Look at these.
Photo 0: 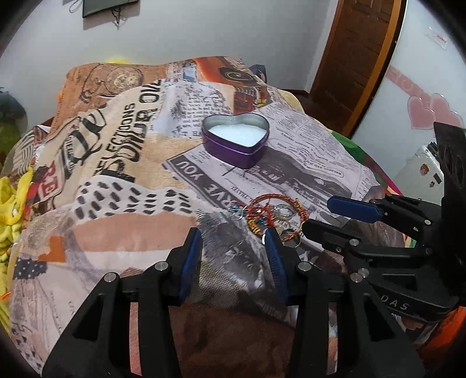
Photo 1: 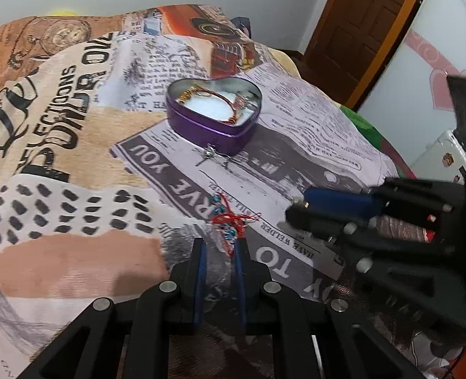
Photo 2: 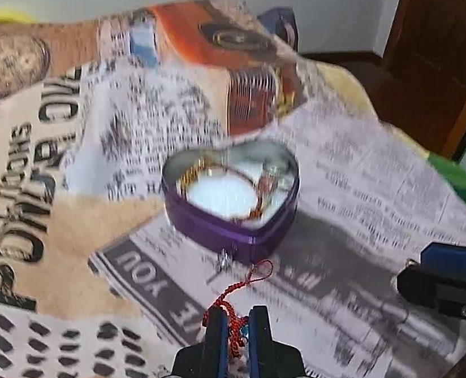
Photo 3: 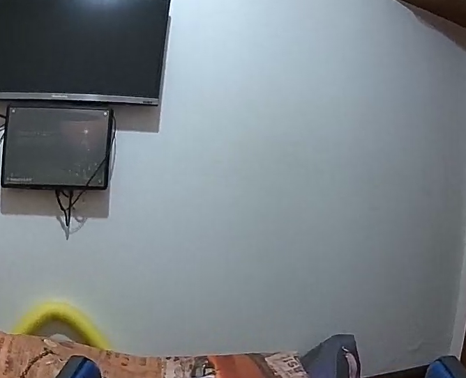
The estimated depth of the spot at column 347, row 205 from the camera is 185.6 centimetres.
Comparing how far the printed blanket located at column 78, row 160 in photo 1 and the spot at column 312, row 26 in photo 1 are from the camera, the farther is the spot at column 312, row 26 in photo 1.
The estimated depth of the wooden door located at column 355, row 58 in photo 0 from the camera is 111.1 centimetres.
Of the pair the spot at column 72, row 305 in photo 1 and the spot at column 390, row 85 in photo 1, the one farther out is the spot at column 390, row 85 in photo 1.
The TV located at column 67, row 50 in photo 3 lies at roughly 140.2 centimetres from the camera.
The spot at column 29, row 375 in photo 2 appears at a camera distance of 12.8 centimetres.
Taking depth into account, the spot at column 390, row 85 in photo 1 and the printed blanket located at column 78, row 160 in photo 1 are 128.9 centimetres apart.
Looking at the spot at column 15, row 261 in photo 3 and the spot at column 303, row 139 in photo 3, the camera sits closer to the spot at column 15, row 261 in photo 3.
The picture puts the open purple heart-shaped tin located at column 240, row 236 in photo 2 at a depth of 21.3 centimetres.
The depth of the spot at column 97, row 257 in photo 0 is 10.0 centimetres.
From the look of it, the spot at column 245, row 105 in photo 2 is 36.4 centimetres from the camera.
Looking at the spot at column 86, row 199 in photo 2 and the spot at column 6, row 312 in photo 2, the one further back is the spot at column 86, row 199 in photo 2.
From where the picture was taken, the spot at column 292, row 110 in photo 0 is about 37.8 centimetres away.
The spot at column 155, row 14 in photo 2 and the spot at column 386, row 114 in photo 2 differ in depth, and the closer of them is the spot at column 155, row 14 in photo 2.
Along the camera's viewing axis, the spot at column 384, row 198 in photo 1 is 12.5 centimetres out.
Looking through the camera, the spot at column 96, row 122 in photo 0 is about 24.0 centimetres away.
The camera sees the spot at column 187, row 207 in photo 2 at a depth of 22.8 centimetres.
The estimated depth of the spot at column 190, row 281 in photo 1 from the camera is 8.2 centimetres.
